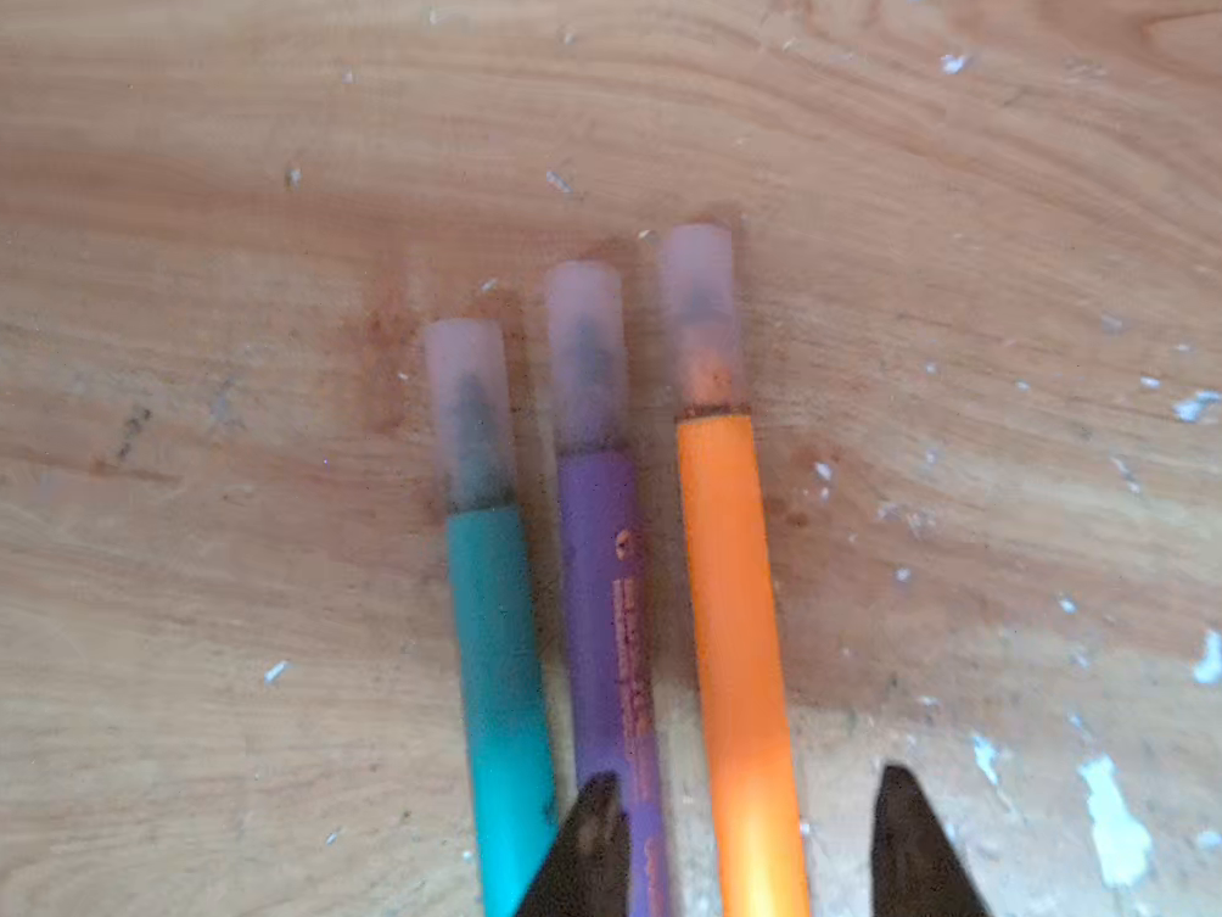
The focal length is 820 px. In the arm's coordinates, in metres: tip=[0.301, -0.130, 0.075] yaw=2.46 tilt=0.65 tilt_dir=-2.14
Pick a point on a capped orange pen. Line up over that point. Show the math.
Capped orange pen: pixel (733, 635)
Where the gripper would land: (749, 709)
Gap right in the picture ≈ -0.003 m
Gap up in the picture ≈ 0.012 m
Picture right, in the arm's axes = (cos(yaw), sin(yaw)) = (cos(2.46), sin(2.46)) = (-0.777, 0.630)
Picture up, in the arm's axes = (-sin(yaw), cos(yaw)) = (-0.630, -0.777)
Move = gap right × picture right + gap up × picture up = -0.003 × (-0.777, 0.630) + 0.012 × (-0.630, -0.777) = (-0.005, -0.011) m
Target = tip + move = (0.301, -0.130) + (-0.005, -0.011) = (0.296, -0.141) m
Length of the move = √((-0.005)² + (-0.011)²) = 0.012 m
Lined up to begin with (within 0.02 m)? 0.012 < 0.02, so yes
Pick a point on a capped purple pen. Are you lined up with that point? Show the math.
Capped purple pen: pixel (605, 610)
Where the gripper would land: (749, 709)
Gap right in the picture ≈ -0.027 m
Gap up in the picture ≈ 0.016 m
Picture right, in the arm's axes = (cos(yaw), sin(yaw)) = (cos(2.46), sin(2.46)) = (-0.777, 0.630)
Picture up, in the arm's axes = (-sin(yaw), cos(yaw)) = (-0.630, -0.777)
Move = gap right × picture right + gap up × picture up = -0.027 × (-0.777, 0.630) + 0.016 × (-0.630, -0.777) = (0.011, -0.029) m
Target = tip + move = (0.301, -0.130) + (0.011, -0.029) = (0.312, -0.159) m
Length of the move = √(0.011² + (-0.029)²) = 0.031 m
Lined up (within 0.02 m)? 0.031 ≥ 0.02, so no
